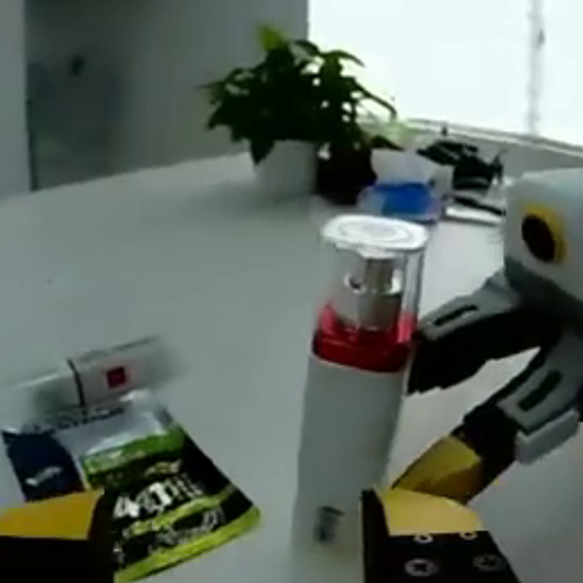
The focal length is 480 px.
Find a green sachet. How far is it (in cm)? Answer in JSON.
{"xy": [169, 502], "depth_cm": 25.1}
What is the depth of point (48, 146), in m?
3.27
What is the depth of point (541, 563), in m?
0.19
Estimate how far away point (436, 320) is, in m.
0.23
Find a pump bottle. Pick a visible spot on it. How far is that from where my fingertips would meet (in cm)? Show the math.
Where the fingertips would meet: at (216, 476), depth ≈ 12.4 cm
Pump bottle: at (355, 391), depth ≈ 17.1 cm
Ahead = object depth - fingertip depth = 17.1 - 12.4 = 4.7 cm
Right of the fingertips ≈ 5.0 cm
Down from the fingertips ≈ -1.4 cm
Straight-line distance = √(ahead² + right² + down²) = √(4.7² + 5.0² + (-1.4)²) = 7.0 cm
